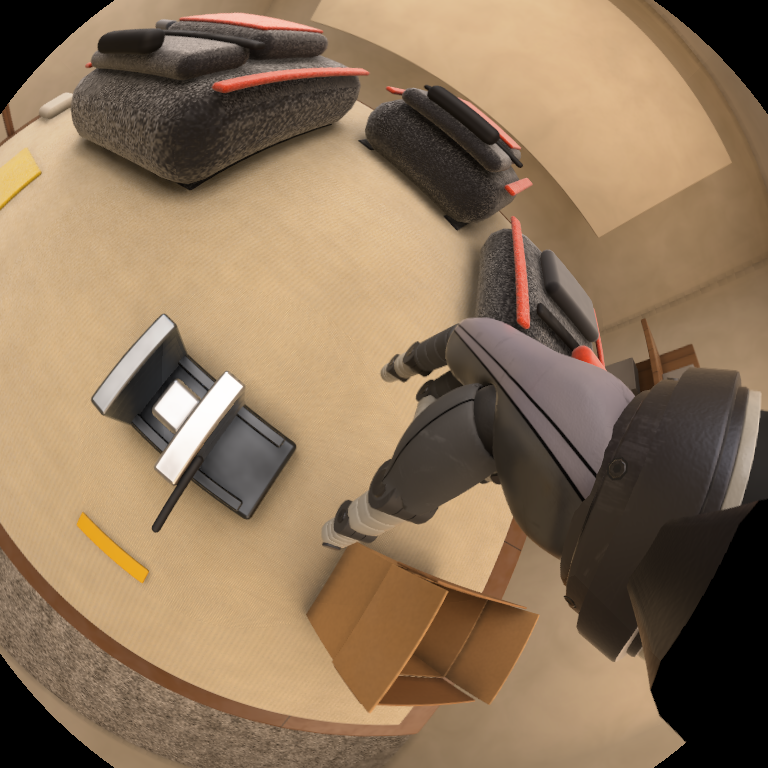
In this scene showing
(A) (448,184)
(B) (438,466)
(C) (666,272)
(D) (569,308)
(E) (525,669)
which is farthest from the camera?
(C) (666,272)

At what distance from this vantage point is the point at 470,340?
10.1 cm

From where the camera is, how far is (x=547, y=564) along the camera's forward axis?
1.267 m

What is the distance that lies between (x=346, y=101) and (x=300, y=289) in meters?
0.595

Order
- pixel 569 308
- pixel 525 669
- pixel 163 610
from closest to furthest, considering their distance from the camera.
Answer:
pixel 163 610 → pixel 569 308 → pixel 525 669

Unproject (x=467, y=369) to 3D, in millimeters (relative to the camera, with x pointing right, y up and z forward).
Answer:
(29, 5, 96)

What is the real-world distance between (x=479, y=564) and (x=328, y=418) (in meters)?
0.410

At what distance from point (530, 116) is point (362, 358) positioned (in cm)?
166.7

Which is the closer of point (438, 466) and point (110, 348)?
point (438, 466)

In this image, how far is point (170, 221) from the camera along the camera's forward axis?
331mm

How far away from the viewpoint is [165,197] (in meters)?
0.330

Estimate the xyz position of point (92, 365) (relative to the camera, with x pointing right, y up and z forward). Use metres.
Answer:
(-0.398, 0.025, 0.238)

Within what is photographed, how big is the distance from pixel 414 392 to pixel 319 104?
2.256 feet

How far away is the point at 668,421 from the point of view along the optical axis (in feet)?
0.089

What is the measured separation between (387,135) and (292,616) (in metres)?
1.035

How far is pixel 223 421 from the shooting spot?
24.1cm

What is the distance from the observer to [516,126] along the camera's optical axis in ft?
3.163

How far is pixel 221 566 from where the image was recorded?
10.55 inches

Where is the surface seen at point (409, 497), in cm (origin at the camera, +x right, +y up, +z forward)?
(0.8, -3.7, 8.8)

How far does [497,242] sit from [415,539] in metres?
0.669

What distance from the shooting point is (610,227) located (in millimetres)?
1111

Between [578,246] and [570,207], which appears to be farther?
[578,246]

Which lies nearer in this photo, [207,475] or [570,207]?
[207,475]
